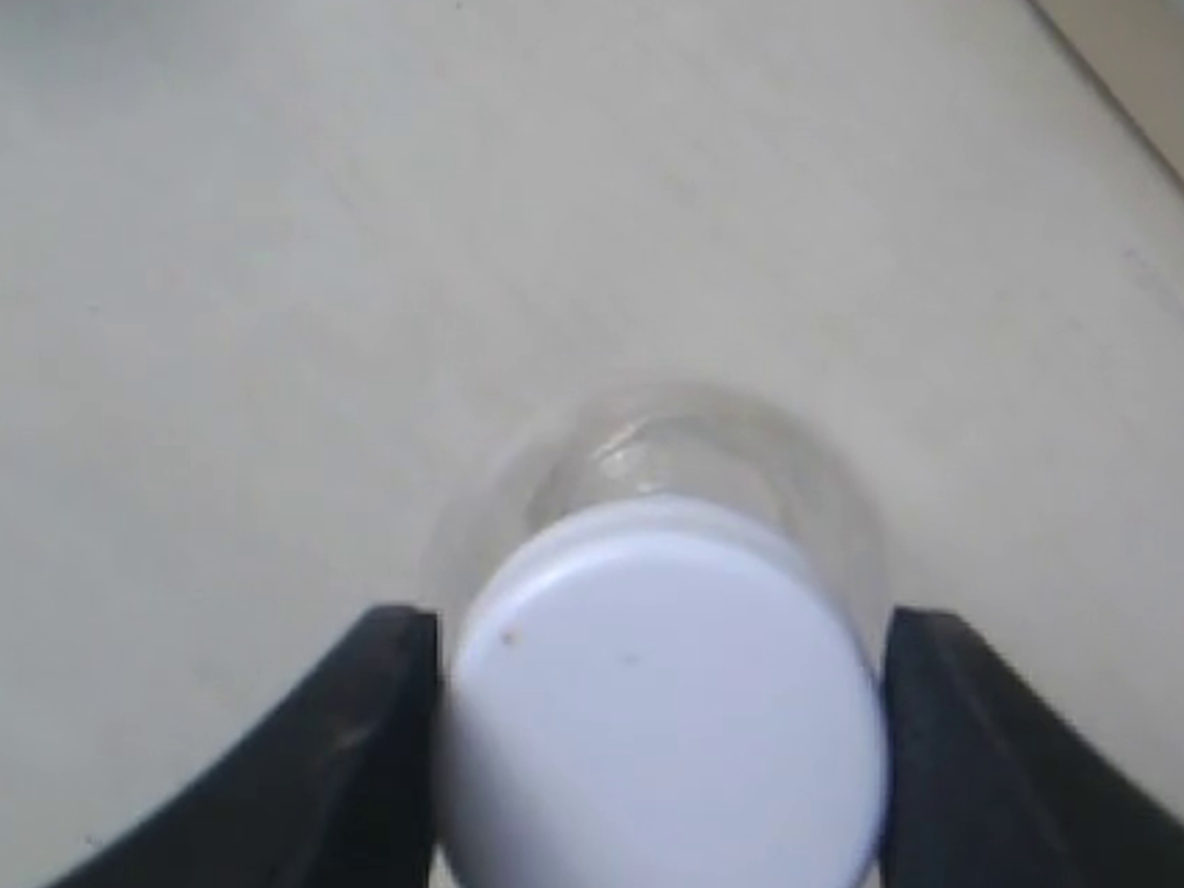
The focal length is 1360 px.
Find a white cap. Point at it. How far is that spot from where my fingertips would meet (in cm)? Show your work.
Where the fingertips would meet: at (667, 705), depth ≈ 12.0 cm
White cap: at (712, 809), depth ≈ 8.4 cm
Forward = object depth - fingertip depth = 8.4 - 12.0 = -3.6 cm
Right of the fingertips ≈ 0.3 cm
Down from the fingertips ≈ -0.3 cm
Distance = sqrt(forward^2 + right^2 + down^2) = sqrt((-3.6)^2 + 0.3^2 + (-0.3)^2) = 3.6 cm
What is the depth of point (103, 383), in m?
0.261
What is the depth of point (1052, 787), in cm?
8.7
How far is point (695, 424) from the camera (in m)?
0.271
